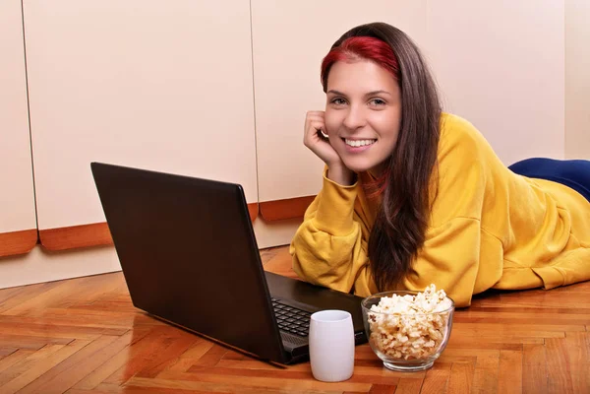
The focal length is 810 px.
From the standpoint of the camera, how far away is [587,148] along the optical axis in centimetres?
326

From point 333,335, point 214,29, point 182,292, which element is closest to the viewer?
point 333,335

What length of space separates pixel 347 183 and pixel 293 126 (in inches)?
34.6

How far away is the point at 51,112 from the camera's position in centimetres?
231

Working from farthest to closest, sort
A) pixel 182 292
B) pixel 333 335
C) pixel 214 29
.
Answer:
pixel 214 29 → pixel 182 292 → pixel 333 335

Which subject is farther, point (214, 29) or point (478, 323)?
point (214, 29)

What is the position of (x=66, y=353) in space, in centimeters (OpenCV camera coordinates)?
(-47, 32, 168)

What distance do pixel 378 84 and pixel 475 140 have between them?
0.89ft

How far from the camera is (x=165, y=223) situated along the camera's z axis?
163cm

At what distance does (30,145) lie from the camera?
2.29 metres

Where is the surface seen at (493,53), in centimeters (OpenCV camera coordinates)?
(79, -57, 322)

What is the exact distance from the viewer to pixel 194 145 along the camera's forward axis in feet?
8.39

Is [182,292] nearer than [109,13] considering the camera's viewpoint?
Yes

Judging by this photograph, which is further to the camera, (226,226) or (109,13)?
(109,13)

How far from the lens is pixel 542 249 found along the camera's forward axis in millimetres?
2092

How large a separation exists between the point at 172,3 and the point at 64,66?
15.3 inches

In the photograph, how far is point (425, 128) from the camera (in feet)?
6.04

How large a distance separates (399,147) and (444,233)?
22cm

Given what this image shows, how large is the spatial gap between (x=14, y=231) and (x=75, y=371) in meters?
0.85

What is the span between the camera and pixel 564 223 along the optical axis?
2193mm

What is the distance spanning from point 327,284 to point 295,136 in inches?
35.6

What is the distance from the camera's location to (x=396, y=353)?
1.47m

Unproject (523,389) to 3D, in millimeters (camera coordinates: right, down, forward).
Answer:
(391, 328, 1388)
